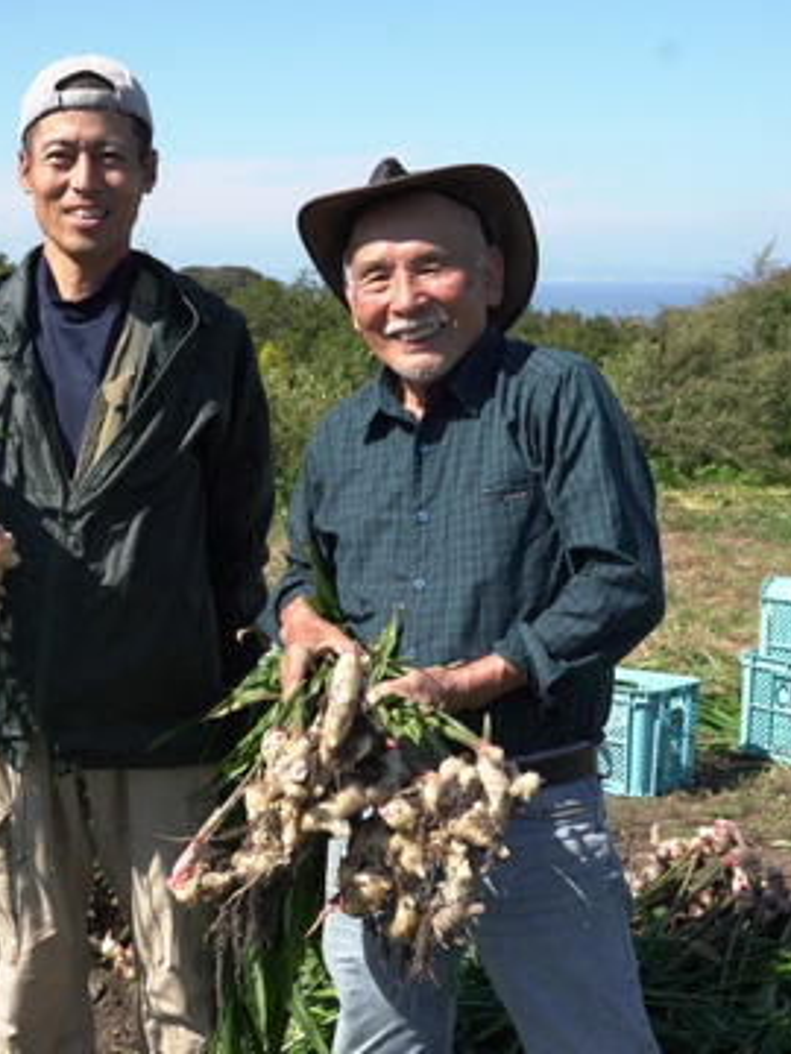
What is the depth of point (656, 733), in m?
4.680
